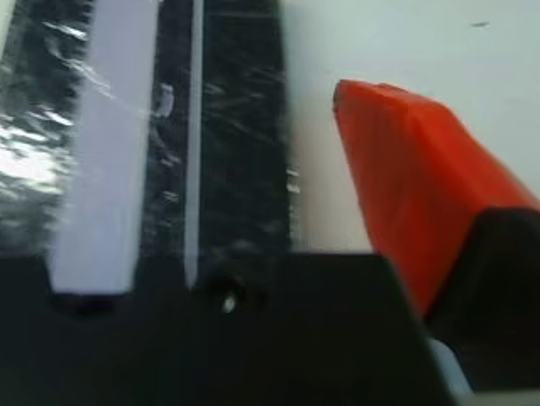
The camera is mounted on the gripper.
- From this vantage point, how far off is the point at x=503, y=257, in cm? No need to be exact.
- About 8 centimeters
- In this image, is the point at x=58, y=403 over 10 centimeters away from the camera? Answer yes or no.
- No
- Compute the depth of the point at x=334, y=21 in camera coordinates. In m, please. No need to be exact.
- About 0.17 meters
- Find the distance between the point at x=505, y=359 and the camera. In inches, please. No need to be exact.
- About 3 inches
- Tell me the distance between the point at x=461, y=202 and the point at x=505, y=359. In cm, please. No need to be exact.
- About 2 centimeters
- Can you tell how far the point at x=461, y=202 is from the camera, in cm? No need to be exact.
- About 9 centimeters
